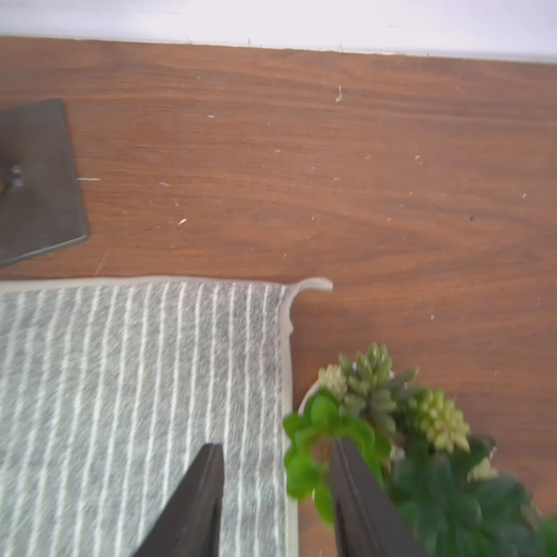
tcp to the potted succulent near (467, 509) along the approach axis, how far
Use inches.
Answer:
0.7 in
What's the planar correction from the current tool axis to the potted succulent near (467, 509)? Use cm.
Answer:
right 8.9 cm, down 5.8 cm
